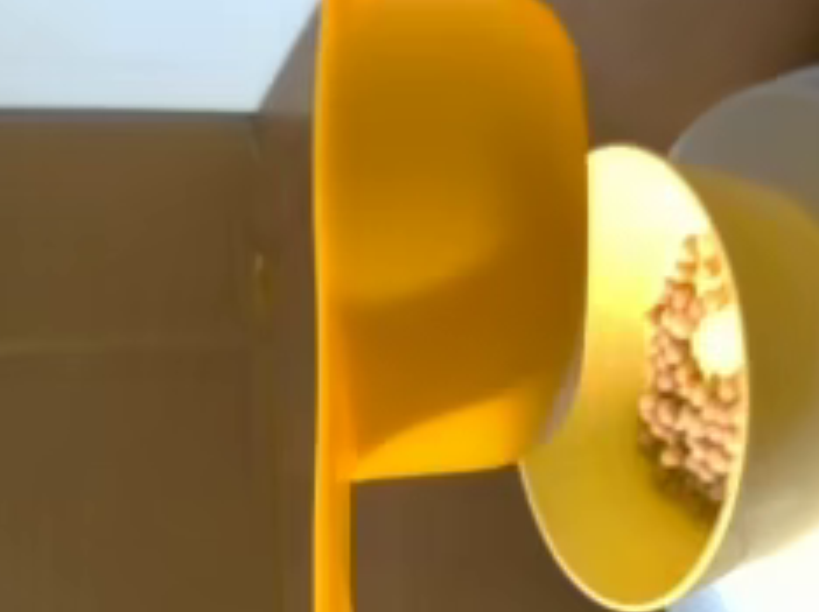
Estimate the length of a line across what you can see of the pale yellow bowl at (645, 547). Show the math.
True size ≈ 10.5 cm
Edges: (663, 605), (755, 188)
Size in pixels = √((755 − 663)² + (605 − 188)²) = 427 px
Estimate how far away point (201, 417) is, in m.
1.07
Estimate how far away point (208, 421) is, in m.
1.07
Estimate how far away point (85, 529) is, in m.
1.04
